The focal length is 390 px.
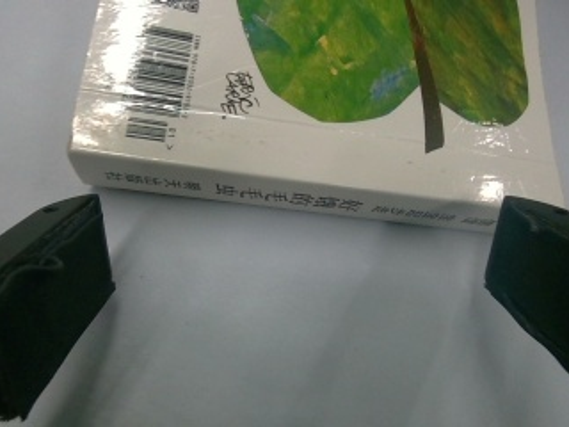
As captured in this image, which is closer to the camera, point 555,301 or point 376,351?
point 555,301

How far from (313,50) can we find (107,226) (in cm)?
7.6

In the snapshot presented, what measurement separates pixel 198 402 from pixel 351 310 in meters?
0.044

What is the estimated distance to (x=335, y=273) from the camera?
106 mm

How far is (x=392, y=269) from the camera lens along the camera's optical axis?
0.108 m

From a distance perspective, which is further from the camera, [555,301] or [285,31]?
[285,31]

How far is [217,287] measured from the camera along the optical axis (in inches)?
3.93

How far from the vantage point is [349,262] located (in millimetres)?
108

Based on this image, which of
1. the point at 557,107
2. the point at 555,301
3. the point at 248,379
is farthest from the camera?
the point at 557,107

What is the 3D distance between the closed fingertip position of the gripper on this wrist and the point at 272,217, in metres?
0.008

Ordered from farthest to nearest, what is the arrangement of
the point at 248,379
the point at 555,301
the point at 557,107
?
the point at 557,107, the point at 248,379, the point at 555,301

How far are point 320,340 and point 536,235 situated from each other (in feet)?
0.176

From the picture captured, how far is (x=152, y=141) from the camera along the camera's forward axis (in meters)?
0.094

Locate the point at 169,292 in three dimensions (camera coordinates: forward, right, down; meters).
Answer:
(0.098, -0.029, 0.020)

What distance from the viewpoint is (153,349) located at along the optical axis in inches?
3.63

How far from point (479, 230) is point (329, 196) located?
4.8cm

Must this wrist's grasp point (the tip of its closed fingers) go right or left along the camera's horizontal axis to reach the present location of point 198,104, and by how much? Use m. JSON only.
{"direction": "left", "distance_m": 0.024}

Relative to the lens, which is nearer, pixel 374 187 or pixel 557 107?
pixel 374 187

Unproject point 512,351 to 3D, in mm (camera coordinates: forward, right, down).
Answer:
(104, 61, 37)

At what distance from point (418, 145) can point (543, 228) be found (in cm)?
4.3

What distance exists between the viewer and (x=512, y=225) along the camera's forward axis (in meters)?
0.077

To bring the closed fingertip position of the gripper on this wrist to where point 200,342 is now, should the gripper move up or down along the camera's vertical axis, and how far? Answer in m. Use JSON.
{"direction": "down", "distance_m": 0.036}

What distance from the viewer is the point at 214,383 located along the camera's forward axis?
91 millimetres

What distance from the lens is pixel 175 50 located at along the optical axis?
0.340ft

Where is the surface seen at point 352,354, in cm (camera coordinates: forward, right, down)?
(9.8, 1.7, 3.6)

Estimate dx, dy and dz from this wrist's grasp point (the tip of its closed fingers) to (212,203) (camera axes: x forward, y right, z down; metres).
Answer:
(0.001, -0.022, 0.002)
